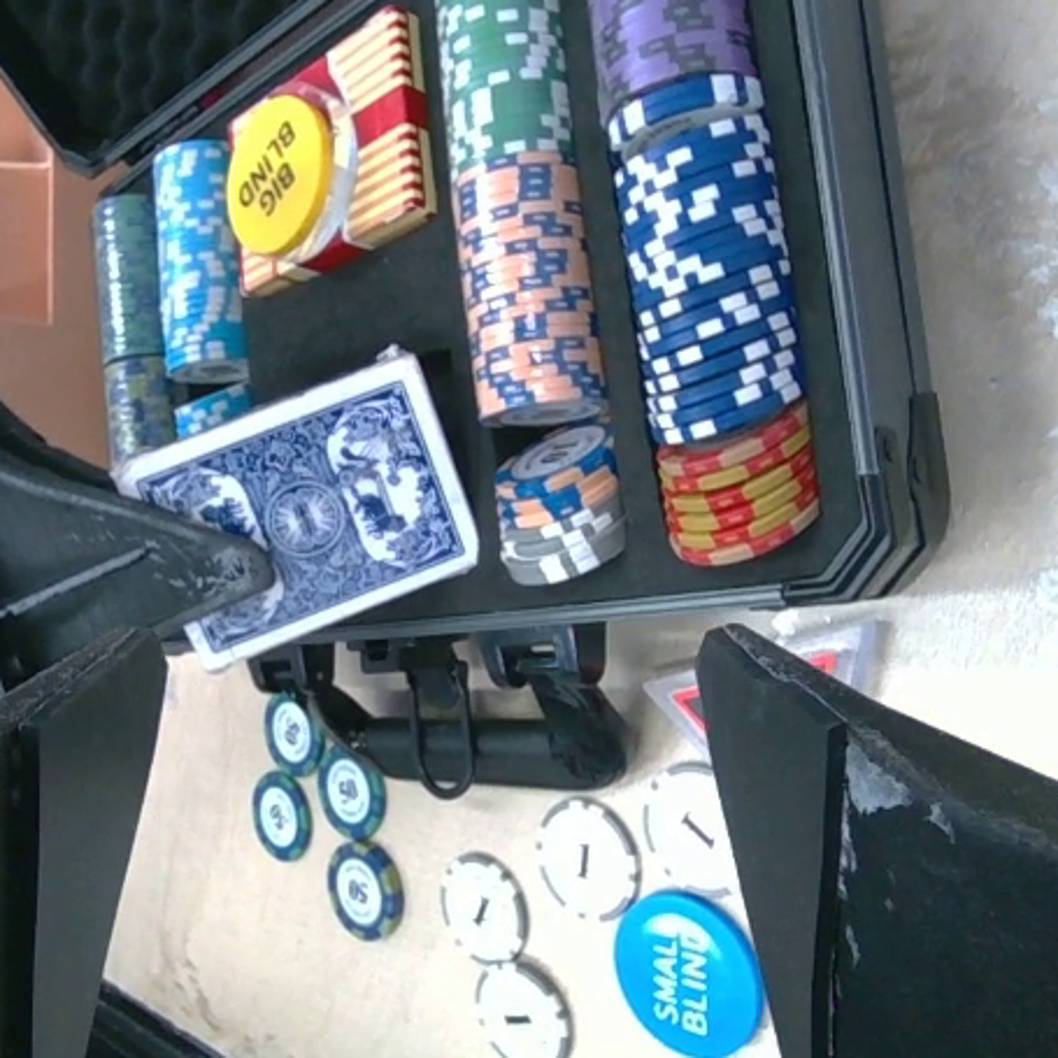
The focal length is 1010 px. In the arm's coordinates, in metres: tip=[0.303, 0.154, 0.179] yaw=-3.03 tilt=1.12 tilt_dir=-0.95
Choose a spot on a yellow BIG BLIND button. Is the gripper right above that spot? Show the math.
Yellow BIG BLIND button: at (280, 161)
Spot straight below the gripper: (793, 609)
Offset right in the image: about -0.155 m
Offset up in the image: about 0.137 m
Image right, in the arm's axes = (cos(yaw), sin(yaw)) = (cos(-3.03), sin(-3.03)) = (-0.994, -0.111)
Image up, in the arm's axes = (-sin(yaw), cos(yaw)) = (0.111, -0.994)
Move = offset right * image right + offset up * image up = -0.155 * (-0.994, -0.111) + 0.137 * (0.111, -0.994) = (0.169, -0.119) m
New position = tip + move = (0.303, 0.154) + (0.169, -0.119) = (0.472, 0.035) m
Length of the move = sqrt(0.169^2 + (-0.119)^2) = 0.207 m
Lined up (within 0.02 m)? 0.207 >= 0.02, so no
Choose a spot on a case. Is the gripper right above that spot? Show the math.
Case: at (136, 52)
Spot straight below the gripper: (793, 609)
Offset right in the image: about -0.270 m
Offset up in the image: about 0.217 m
Image right, in the arm's axes = (cos(yaw), sin(yaw)) = (cos(-3.03), sin(-3.03)) = (-0.994, -0.111)
Image up, in the arm's axes = (-sin(yaw), cos(yaw)) = (0.111, -0.994)
Move = offset right * image right + offset up * image up = -0.270 * (-0.994, -0.111) + 0.217 * (0.111, -0.994) = (0.292, -0.186) m
New position = tip + move = (0.303, 0.154) + (0.292, -0.186) = (0.595, -0.032) m
Length of the move = sqrt(0.292^2 + (-0.186)^2) = 0.346 m
Lined up (within 0.02 m)? 0.346 >= 0.02, so no
